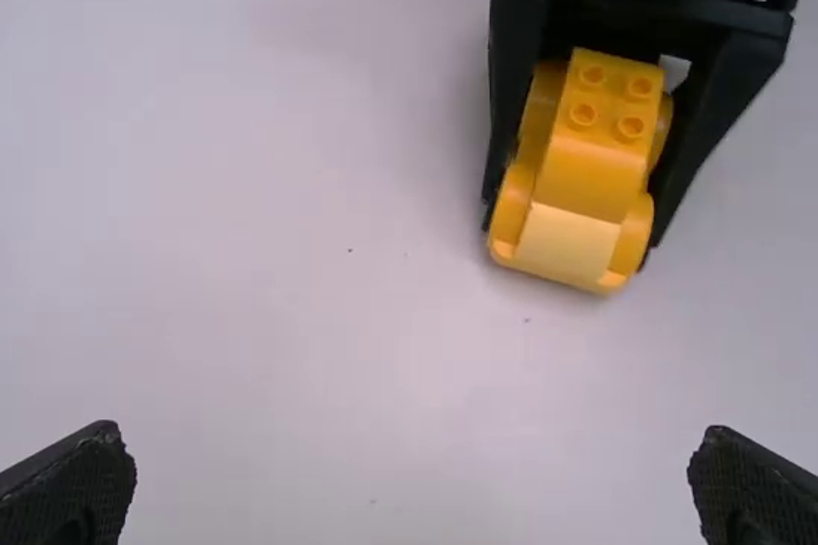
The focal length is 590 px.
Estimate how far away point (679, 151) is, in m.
0.209
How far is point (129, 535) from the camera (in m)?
0.200
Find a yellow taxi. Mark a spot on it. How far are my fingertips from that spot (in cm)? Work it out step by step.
Where the fingertips would meet: pixel (409, 457), depth ≈ 9.5 cm
Yellow taxi: pixel (596, 157), depth ≈ 19.2 cm
Ahead = object depth − fingertip depth = 19.2 − 9.5 = 9.7 cm
Right of the fingertips ≈ 6.2 cm
Down from the fingertips ≈ -6.4 cm
Straight-line distance = √(ahead² + right² + down²) = √(9.7² + 6.2² + (-6.4)²) = 13.2 cm
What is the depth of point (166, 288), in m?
0.234
